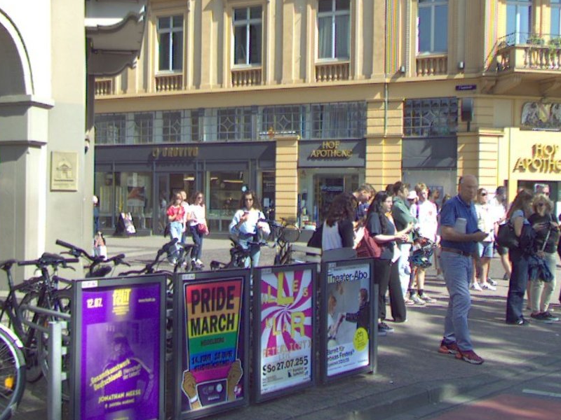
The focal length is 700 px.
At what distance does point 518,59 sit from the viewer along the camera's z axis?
23611mm

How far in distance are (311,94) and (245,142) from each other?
9.99 feet

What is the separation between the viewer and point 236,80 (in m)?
27.3

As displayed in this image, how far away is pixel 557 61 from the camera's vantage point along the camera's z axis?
24.0 meters

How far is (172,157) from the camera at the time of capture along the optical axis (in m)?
27.9

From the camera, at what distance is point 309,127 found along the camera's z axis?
88.5ft

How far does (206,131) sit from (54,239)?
18.4 meters

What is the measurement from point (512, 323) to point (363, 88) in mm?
17154

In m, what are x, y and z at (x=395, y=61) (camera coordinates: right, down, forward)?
(3.93, -5.07, 25.39)

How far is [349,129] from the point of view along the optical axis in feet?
86.4

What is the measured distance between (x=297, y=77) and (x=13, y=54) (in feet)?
60.1

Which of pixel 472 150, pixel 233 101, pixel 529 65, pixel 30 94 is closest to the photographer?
pixel 30 94

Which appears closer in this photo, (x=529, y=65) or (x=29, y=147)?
(x=29, y=147)

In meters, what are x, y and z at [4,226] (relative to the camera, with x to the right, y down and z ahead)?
(-3.77, 0.22, 9.09)

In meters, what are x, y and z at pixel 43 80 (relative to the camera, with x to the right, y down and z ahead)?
(-3.28, -1.73, 9.30)

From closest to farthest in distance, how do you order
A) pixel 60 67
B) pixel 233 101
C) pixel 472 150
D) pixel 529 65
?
pixel 60 67
pixel 529 65
pixel 472 150
pixel 233 101

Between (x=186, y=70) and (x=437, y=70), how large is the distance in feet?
31.1

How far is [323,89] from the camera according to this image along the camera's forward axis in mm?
26133

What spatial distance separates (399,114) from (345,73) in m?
2.45

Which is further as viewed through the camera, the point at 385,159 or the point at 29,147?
the point at 385,159

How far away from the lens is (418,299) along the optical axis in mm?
10986

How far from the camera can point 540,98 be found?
25.2m

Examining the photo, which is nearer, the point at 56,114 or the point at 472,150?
the point at 56,114
